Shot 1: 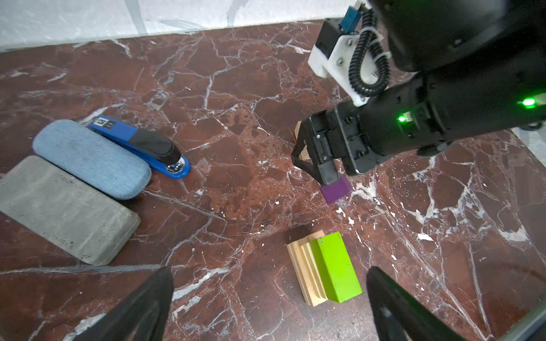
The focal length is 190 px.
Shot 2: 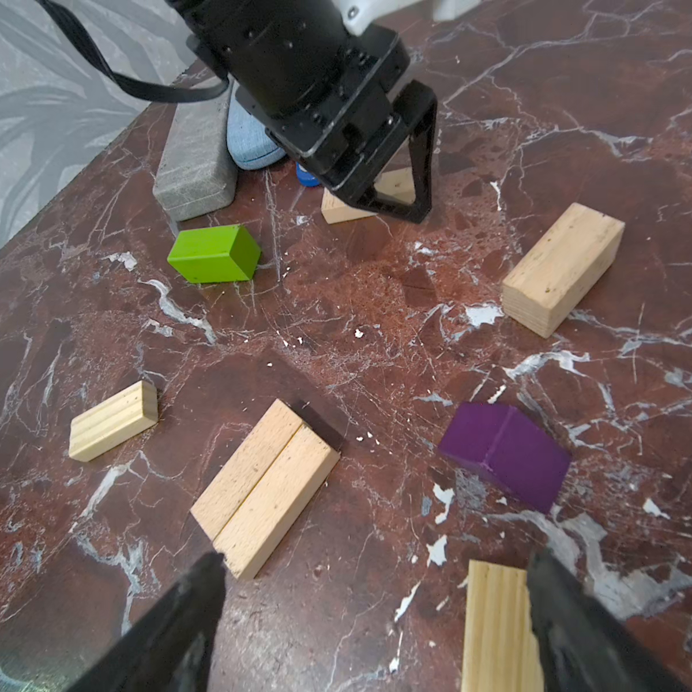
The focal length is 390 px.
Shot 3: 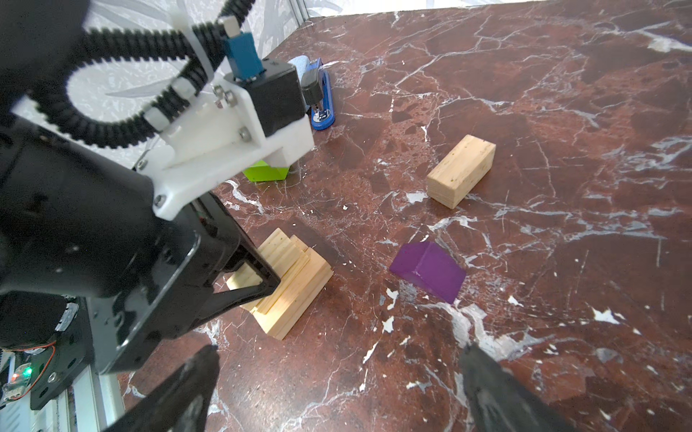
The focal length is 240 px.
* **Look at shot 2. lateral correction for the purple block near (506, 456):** right
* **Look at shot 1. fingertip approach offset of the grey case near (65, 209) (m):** 0.13
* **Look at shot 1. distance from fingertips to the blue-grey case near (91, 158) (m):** 0.30
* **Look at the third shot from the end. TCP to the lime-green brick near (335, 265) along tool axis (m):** 0.08
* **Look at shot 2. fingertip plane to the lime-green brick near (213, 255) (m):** 0.23
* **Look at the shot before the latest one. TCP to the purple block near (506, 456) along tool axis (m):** 0.07
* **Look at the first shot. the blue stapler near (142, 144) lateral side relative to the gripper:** left
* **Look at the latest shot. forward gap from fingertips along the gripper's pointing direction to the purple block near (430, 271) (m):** 0.09
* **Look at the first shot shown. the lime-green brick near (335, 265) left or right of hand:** right
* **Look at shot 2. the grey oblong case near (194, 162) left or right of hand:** left
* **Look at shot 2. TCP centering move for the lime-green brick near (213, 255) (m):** left: 0.11, up: 0.02
